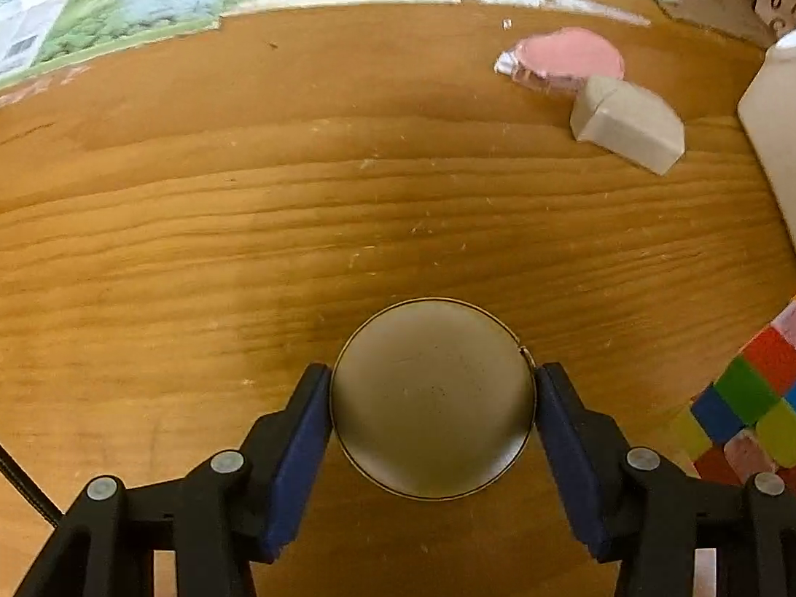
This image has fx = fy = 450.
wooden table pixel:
column 211, row 224
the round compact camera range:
10cm.
